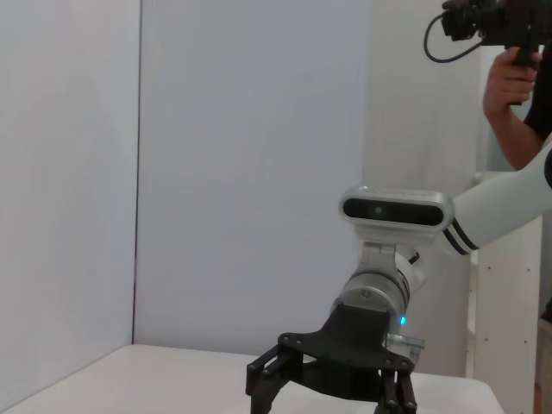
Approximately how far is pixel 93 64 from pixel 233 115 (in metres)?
0.227

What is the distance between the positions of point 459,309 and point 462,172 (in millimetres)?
394

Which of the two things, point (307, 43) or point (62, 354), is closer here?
point (62, 354)

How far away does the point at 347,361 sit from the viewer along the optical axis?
370 millimetres

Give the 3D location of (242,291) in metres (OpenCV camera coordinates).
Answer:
(-0.045, 0.135, 0.864)

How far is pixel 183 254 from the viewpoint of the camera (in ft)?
2.887

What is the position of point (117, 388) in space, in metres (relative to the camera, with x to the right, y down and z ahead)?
(-0.199, 0.235, 0.694)

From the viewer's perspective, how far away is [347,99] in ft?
2.731

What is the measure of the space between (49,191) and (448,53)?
1.231m

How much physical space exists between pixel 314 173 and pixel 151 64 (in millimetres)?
328

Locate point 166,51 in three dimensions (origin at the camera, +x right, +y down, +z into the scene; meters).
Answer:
(-0.171, -0.262, 0.875)

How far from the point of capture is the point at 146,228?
889 mm

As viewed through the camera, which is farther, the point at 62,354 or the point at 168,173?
the point at 168,173

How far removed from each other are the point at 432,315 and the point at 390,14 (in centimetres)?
86.5

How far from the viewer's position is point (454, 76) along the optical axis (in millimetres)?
1510

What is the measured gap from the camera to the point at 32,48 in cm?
61.1

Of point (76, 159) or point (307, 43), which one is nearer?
point (76, 159)

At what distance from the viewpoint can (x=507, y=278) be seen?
1.468m

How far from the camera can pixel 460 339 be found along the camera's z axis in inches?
59.87

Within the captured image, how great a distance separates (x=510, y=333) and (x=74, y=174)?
1258mm

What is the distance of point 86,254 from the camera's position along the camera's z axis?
745 millimetres
